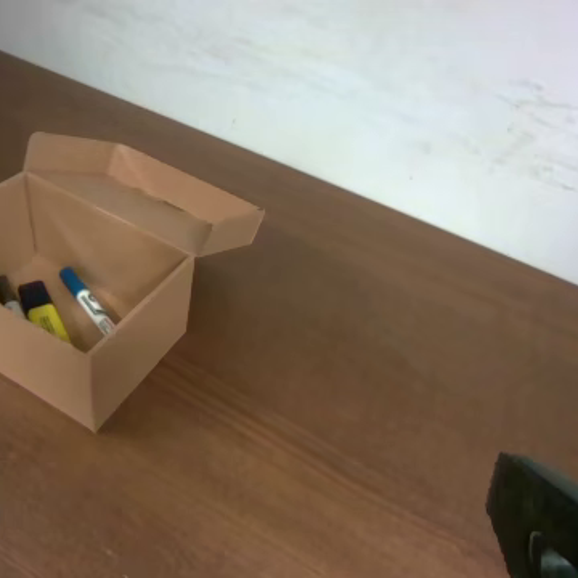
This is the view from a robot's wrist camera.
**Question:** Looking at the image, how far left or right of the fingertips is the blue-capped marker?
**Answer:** left 16.8 centimeters

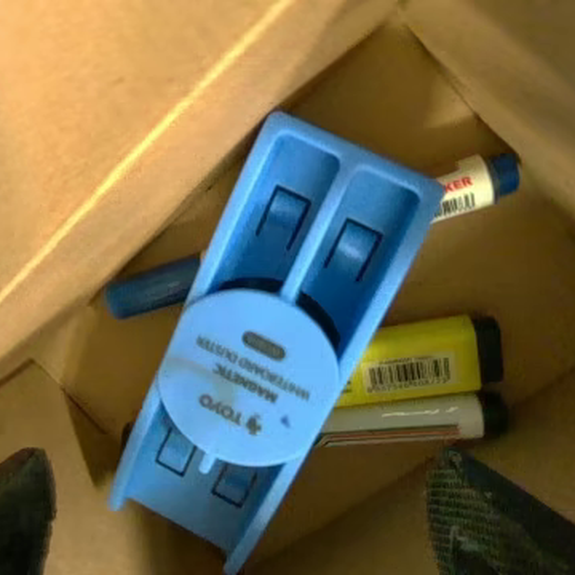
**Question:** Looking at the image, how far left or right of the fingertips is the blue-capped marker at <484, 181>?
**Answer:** right 7.2 centimeters

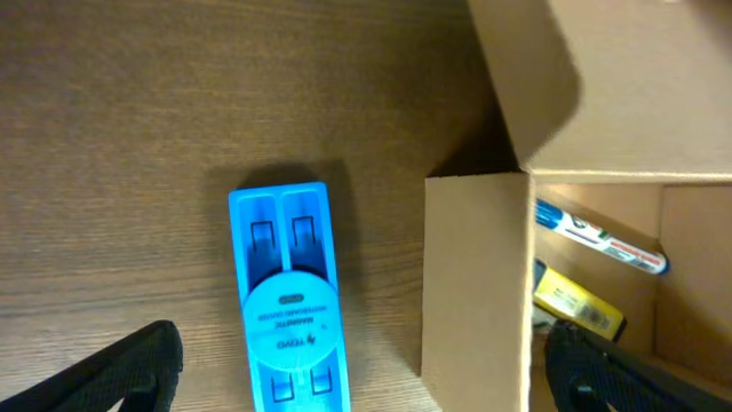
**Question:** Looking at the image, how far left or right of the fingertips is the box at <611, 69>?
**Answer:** right 11.5 centimeters

